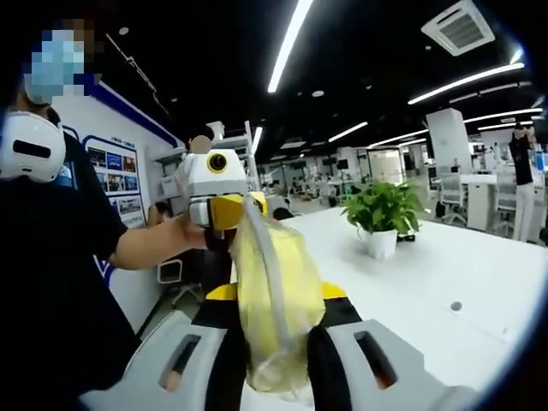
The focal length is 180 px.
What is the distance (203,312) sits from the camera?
0.072 m

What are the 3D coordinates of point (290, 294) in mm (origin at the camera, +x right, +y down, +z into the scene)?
(7, 39, 71)

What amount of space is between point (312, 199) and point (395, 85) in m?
4.092

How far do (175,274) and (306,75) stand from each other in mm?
3300

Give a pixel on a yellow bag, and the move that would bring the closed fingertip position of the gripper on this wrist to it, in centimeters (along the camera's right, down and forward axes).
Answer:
[276, 300], offset (-1.1, -1.4, -5.9)

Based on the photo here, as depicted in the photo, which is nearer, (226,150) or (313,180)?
(226,150)

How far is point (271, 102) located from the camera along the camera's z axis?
3.222 metres

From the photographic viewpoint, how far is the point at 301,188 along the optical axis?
5669 millimetres

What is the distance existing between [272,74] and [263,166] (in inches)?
142.06

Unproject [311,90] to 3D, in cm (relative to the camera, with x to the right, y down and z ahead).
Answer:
(66.9, -209.6, 287.3)

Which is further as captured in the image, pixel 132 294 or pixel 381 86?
pixel 381 86

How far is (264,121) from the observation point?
4.066 meters

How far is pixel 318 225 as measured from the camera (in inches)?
54.04

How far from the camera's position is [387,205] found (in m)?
0.587

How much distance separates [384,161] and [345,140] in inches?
57.78

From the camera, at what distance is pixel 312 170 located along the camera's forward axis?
568.1 centimetres

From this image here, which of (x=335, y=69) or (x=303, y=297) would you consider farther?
(x=335, y=69)

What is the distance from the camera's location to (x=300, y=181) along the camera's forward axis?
5.700 m
